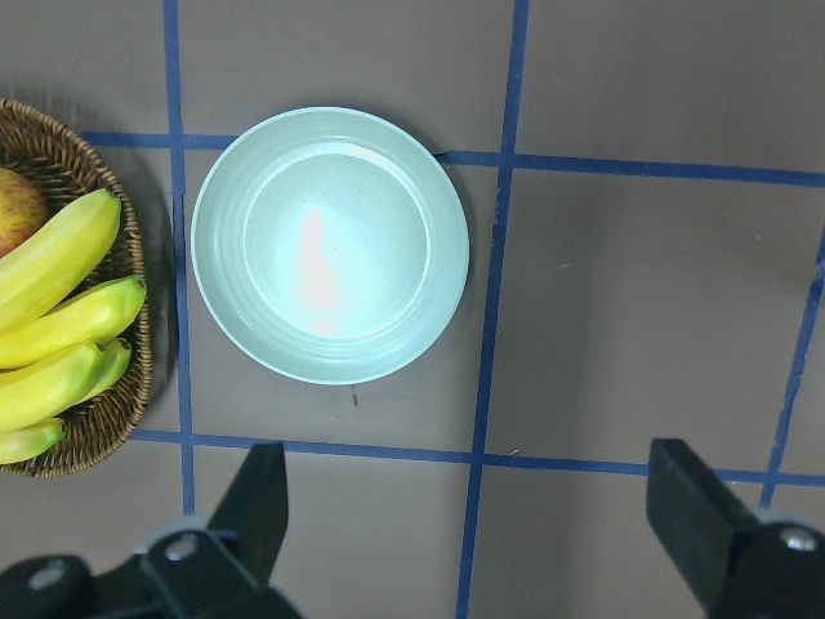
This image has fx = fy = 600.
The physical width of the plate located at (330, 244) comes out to 7.7 inches.
